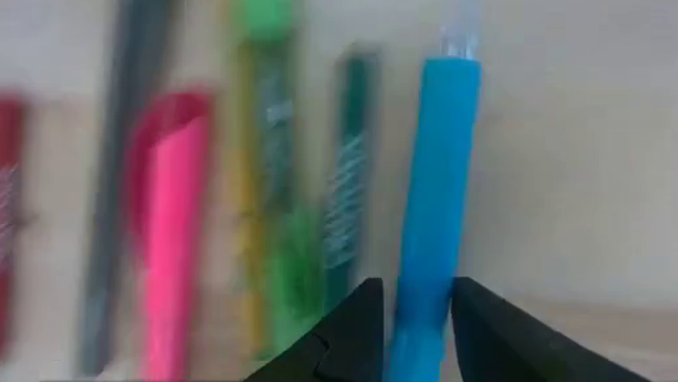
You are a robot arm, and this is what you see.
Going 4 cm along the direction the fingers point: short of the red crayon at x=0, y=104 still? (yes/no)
No.
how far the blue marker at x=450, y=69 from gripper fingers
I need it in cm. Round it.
5 cm.
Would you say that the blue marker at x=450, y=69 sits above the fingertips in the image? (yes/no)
Yes.
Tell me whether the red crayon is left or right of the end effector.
Left.
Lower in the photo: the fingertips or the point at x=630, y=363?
The point at x=630, y=363.
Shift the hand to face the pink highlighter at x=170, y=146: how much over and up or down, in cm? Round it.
6 cm left and 4 cm up.
